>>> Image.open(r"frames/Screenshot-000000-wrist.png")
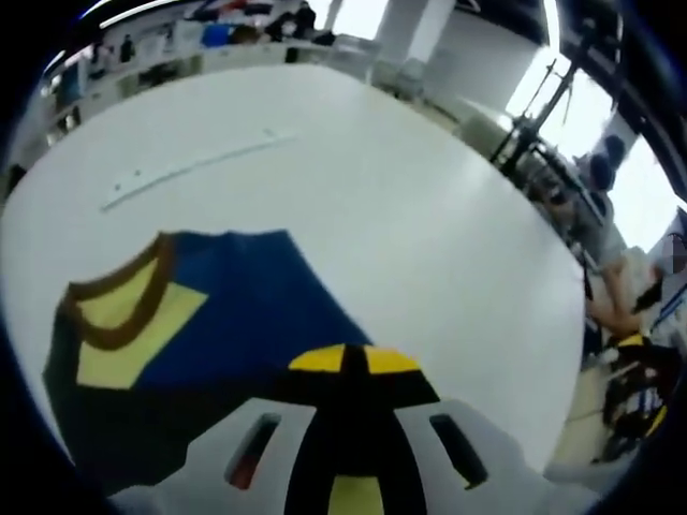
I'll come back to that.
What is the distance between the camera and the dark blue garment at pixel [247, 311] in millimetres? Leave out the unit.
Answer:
145
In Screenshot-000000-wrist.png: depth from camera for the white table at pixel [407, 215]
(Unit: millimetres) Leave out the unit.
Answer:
256
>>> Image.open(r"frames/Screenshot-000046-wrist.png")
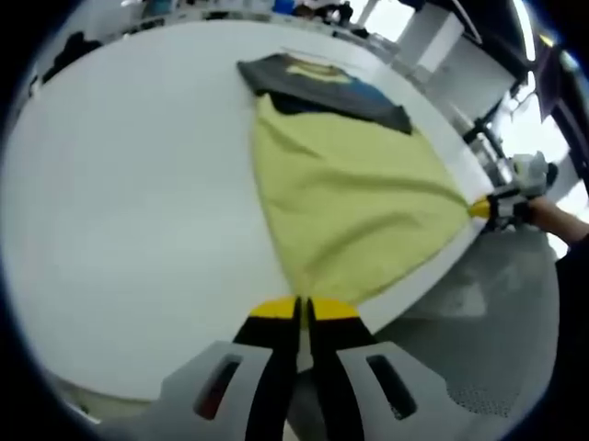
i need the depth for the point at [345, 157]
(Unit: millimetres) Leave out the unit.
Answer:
194
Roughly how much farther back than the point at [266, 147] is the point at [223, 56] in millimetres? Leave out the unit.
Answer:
94
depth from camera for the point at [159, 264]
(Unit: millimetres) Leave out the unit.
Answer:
101
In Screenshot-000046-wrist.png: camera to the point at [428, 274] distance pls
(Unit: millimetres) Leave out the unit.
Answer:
172
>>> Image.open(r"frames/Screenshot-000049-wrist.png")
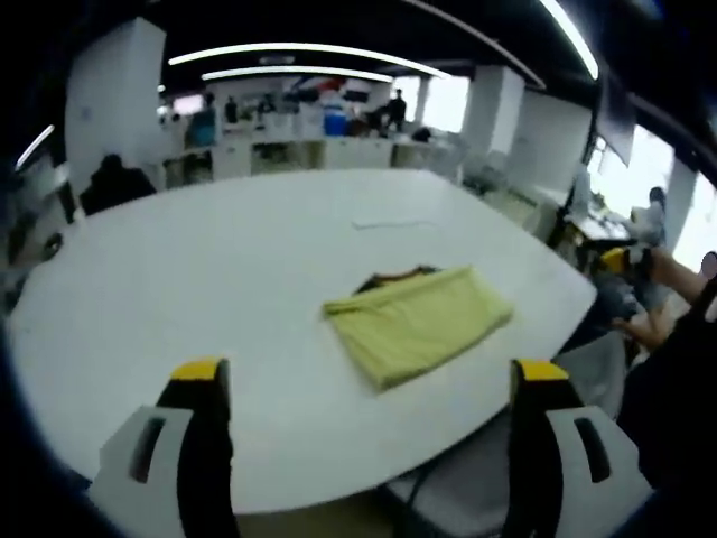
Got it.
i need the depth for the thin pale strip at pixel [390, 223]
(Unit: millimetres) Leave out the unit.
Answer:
733
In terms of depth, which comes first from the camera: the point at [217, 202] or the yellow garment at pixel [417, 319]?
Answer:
yellow garment at pixel [417, 319]
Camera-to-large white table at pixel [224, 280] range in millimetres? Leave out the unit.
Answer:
438
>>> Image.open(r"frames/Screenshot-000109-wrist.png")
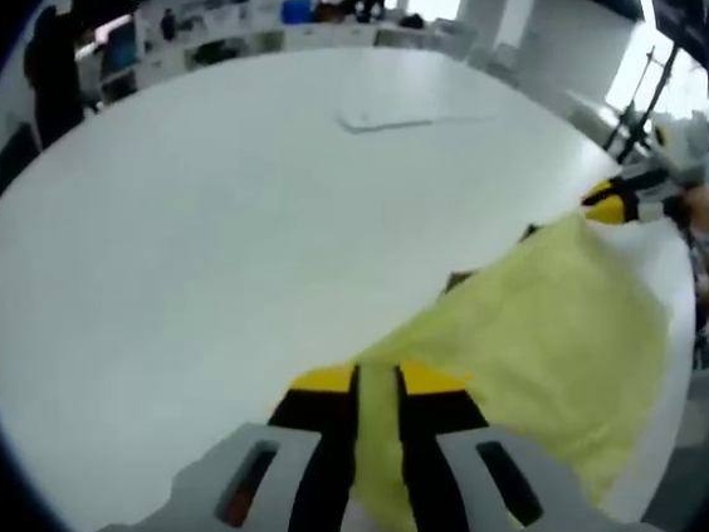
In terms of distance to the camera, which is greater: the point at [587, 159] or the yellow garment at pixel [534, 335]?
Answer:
point at [587, 159]
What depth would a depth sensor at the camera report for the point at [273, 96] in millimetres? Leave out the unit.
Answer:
357
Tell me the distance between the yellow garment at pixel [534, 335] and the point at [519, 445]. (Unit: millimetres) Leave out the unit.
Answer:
132
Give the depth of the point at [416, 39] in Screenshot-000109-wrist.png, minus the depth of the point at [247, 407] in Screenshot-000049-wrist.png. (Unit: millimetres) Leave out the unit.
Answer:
1497
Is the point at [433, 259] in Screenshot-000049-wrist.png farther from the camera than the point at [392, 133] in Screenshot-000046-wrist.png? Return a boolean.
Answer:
True
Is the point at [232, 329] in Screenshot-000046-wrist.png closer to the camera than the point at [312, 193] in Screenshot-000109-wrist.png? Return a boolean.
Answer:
True
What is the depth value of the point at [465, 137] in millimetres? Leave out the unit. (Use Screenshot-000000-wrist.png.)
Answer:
1682
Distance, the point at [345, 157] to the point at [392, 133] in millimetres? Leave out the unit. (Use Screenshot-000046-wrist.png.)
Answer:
153
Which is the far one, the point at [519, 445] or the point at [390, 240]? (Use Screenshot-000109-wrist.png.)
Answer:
point at [390, 240]
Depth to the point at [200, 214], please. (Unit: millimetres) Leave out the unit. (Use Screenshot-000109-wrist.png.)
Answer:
201
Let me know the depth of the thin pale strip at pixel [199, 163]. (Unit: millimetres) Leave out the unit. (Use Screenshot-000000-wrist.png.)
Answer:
218
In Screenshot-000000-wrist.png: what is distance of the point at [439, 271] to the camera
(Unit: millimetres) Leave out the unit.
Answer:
219
